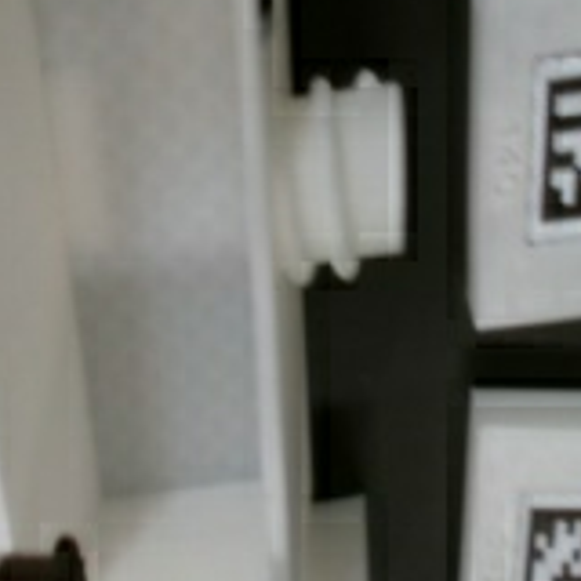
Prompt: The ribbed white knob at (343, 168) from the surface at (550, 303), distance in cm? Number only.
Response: 6.2

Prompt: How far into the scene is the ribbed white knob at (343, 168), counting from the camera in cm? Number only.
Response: 10.9

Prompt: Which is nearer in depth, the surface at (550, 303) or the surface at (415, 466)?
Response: surface at (550, 303)

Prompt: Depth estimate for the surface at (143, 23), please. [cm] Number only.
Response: 14.4

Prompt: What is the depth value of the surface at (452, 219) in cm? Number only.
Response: 14.8

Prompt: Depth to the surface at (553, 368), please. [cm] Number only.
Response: 15.3

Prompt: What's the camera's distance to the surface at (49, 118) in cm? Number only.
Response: 14.6

